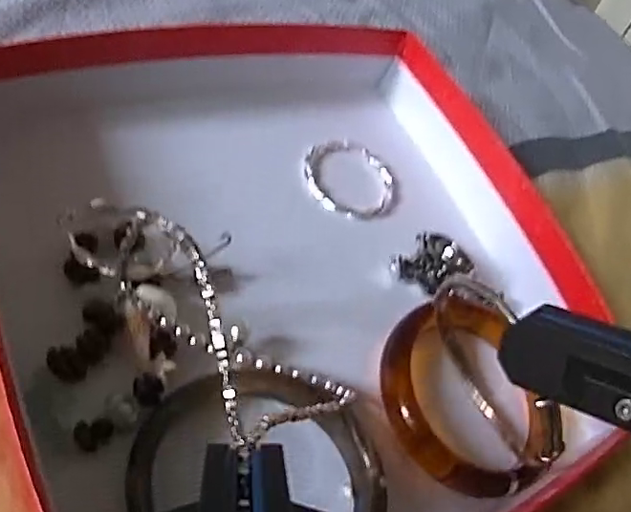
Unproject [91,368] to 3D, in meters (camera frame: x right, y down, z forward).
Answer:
(-0.065, 0.032, 0.159)

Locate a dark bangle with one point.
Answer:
(149, 438)

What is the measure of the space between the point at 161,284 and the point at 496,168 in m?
0.148

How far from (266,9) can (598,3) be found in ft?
5.683

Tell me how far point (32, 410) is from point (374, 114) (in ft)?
0.676

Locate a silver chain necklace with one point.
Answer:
[216, 324]

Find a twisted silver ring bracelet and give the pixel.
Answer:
(350, 181)

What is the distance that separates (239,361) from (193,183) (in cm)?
7.4

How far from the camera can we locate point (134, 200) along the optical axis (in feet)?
0.663

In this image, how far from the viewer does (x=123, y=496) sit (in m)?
0.142

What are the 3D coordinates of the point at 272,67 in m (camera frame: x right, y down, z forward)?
(-0.017, -0.083, 0.247)

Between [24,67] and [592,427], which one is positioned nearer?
[24,67]

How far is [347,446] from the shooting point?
17.6 centimetres

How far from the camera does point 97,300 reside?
0.565ft

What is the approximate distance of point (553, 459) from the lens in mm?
192

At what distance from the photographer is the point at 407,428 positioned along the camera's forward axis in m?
0.182

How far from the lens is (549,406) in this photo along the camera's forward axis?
206 mm

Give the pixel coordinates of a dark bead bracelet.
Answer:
(101, 324)

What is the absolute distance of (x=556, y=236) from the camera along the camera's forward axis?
0.224 meters

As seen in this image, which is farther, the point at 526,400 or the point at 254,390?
the point at 526,400

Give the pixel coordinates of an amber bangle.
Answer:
(417, 419)

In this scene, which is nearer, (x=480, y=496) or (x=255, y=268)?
(x=480, y=496)
